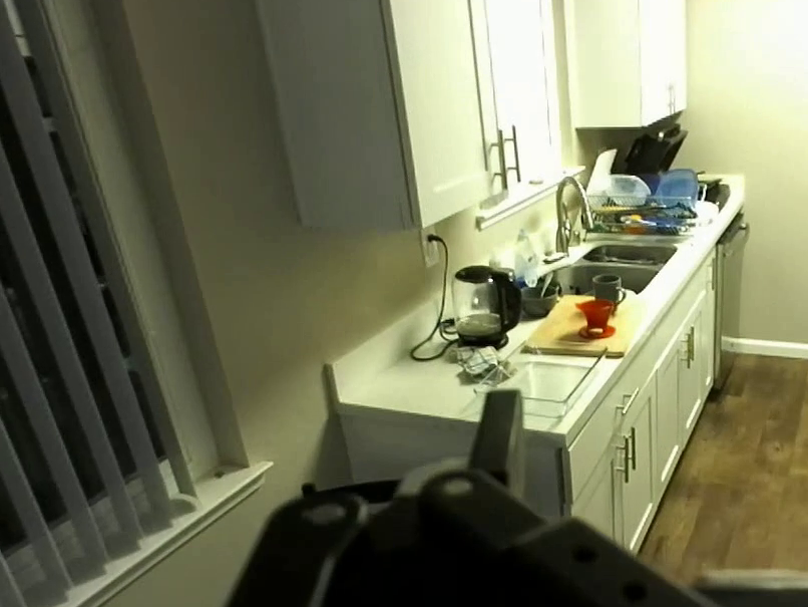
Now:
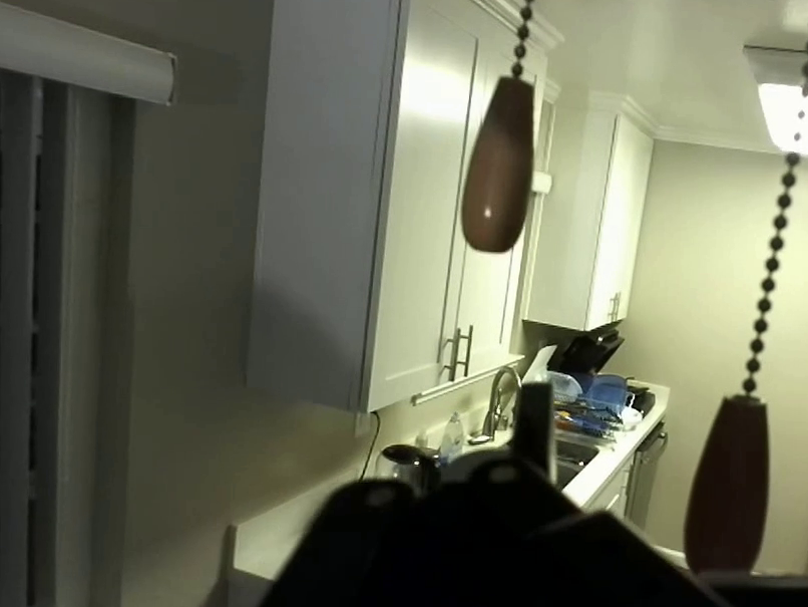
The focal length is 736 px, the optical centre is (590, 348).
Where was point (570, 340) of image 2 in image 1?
[630, 143]
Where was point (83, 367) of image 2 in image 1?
[135, 225]
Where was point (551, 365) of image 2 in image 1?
[615, 170]
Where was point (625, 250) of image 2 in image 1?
[672, 30]
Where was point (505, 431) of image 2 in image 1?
[579, 247]
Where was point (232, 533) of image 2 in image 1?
[329, 371]
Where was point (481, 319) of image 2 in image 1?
[524, 120]
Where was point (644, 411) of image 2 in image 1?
[719, 204]
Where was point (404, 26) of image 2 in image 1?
out of view
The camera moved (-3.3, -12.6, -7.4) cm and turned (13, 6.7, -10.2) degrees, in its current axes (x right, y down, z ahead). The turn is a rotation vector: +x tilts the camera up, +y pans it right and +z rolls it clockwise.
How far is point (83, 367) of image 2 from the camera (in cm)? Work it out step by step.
Match in image 1: (135, 225)
Lens distortion: small
Without the rotation = (135, 225) rotated by (-13, -6.7, 10.2) degrees = (37, 299)
Parallax in y = 299 - 367 = -68 px
Pixels from centre = 299 - 348 = -49 px
Depth = (focal length * move down - pixels from centre * move ahead) / parallax = (736 * (-12.6) - (-49) * (-7.4)) / (-68) = (-9273.6 - 362.6) / (-68) = -9636.2 / (-68) = 141.7 cm
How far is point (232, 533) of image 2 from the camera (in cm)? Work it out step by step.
Match in image 1: (329, 371)
Lens distortion: small
Without the rotation = (329, 371) rotated by (-13, -6.7, 10.2) degrees = (203, 488)
Parallax in y = 488 - 533 = -45 px
Pixels from centre = 488 - 348 = 140 px
Depth = (focal length * move down - pixels from centre * move ahead) / parallax = (736 * (-12.6) - 140 * (-7.4)) / (-45) = (-9273.6 - (-1036)) / (-45) = -8237.6 / (-45) = 183.1 cm
